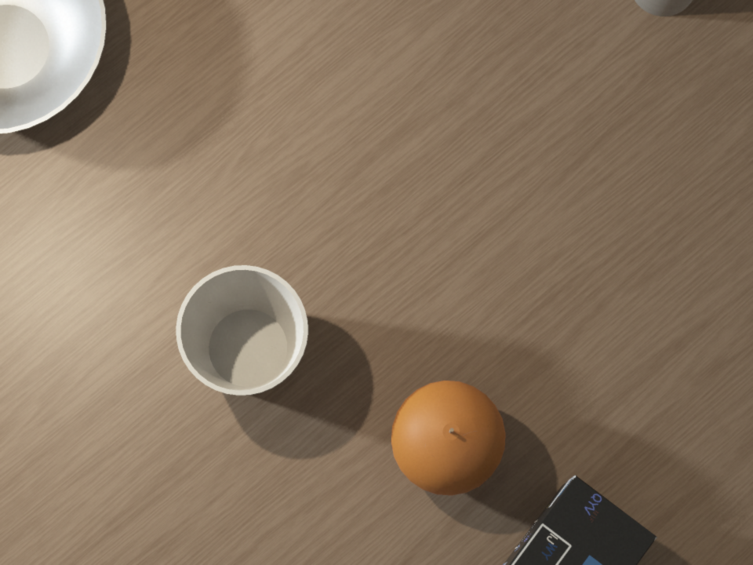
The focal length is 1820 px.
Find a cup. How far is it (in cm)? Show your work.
Location: (241, 329)
Edge pixels: (183, 300), (300, 359)
Size in the image = sqrt((300 - 183)**2 + (359 - 300)**2) = 131 px
Real size ~ 8.6 cm
Depth = focal length * real size / size in the image = 1820 * 8.6 / 131 = 119.5 cm
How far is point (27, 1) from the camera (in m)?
1.312
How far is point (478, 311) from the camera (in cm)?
127.7
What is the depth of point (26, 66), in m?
1.303
